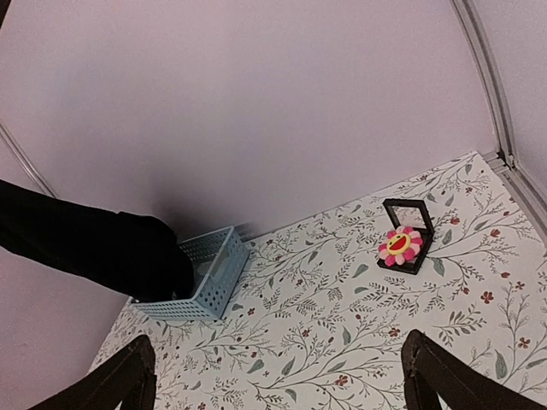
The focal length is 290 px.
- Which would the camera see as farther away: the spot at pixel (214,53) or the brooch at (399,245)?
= spot at pixel (214,53)
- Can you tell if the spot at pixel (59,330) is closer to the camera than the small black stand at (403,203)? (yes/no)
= No.
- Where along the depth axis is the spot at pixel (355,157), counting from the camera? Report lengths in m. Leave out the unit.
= 0.548
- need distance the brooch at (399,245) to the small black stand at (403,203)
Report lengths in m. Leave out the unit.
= 0.062
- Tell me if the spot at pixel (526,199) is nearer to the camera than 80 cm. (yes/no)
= Yes.
